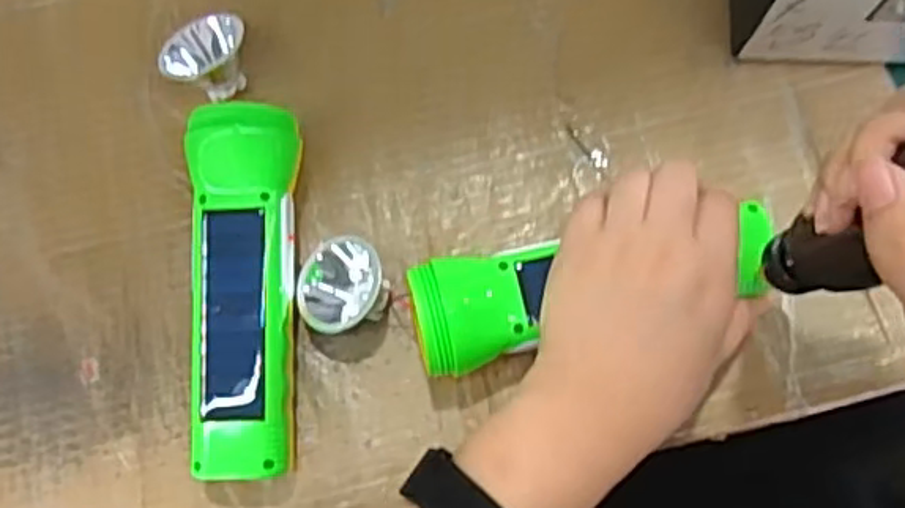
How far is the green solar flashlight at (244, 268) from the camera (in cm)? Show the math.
Edges: (242, 100), (242, 480)
Real size ~ 17.3 cm
Size in the image = 480 - 100 = 380 px
Focal length ~ 880 px
Distance = focal length * real size / size in the image = 880 * 17.3 / 380 = 40.1 cm
